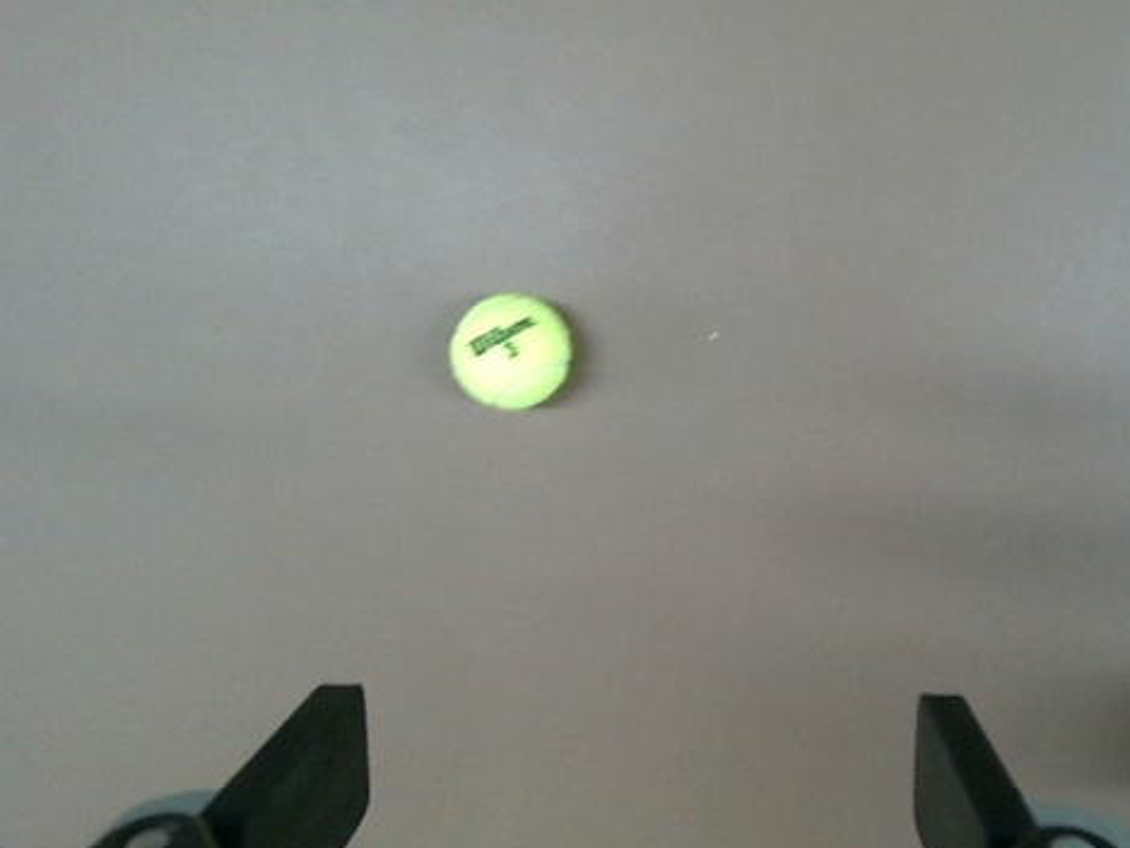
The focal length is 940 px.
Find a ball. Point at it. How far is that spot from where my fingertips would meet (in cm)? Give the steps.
Where the fingertips would meet: pixel (642, 746), depth ~ 16.4 cm
Ball: pixel (509, 352), depth ~ 53.4 cm
Ahead = object depth - fingertip depth = 53.4 - 16.4 = 37.0 cm
Right of the fingertips ~ -9.9 cm
Down from the fingertips ~ -8.5 cm
Total distance = sqrt(ahead**2 + right**2 + down**2) = sqrt(37.0**2 + (-9.9)**2 + (-8.5)**2) = 39.2 cm
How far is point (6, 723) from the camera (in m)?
0.632
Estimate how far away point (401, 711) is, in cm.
62.5
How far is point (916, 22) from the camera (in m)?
0.568
